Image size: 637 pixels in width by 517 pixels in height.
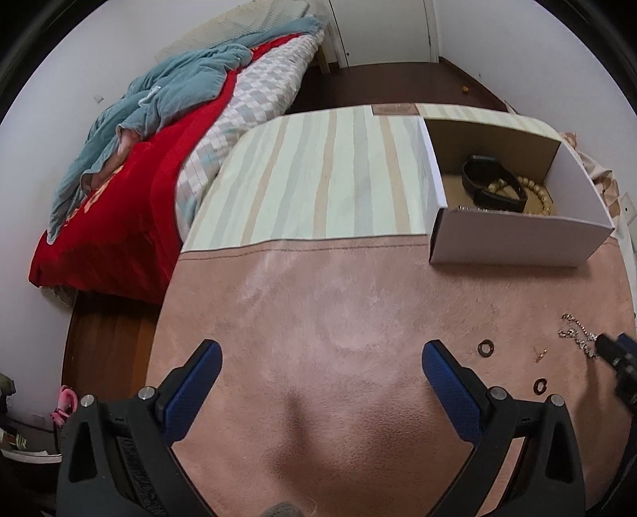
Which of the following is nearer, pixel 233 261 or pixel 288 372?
pixel 288 372

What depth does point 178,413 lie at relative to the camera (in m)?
0.062

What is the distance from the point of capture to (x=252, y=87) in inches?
19.37

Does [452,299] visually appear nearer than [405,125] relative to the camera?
Yes

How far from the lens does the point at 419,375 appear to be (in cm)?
15.5

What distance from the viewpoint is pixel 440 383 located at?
0.088 m

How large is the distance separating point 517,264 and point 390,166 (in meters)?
0.175

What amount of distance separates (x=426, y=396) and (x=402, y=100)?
5.111 feet

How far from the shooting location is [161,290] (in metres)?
0.470

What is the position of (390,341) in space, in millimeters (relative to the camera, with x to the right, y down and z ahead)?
(53, 54, 173)

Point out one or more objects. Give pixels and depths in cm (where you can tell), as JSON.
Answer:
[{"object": "floor", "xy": [398, 80], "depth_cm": 131.7}, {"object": "white door", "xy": [382, 28]}, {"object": "bed", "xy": [223, 131], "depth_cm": 37.0}, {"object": "red cover", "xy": [131, 222], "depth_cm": 32.7}, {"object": "crumpled blue blanket", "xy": [159, 99], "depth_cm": 44.6}]

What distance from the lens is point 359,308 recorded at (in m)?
0.191

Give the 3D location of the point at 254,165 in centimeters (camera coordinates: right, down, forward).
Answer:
(-9.7, -15.2, 32.2)

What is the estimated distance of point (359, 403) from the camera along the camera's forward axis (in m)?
0.157

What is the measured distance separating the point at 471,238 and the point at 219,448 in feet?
0.871

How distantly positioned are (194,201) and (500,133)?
0.395 meters

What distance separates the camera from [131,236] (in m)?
0.349
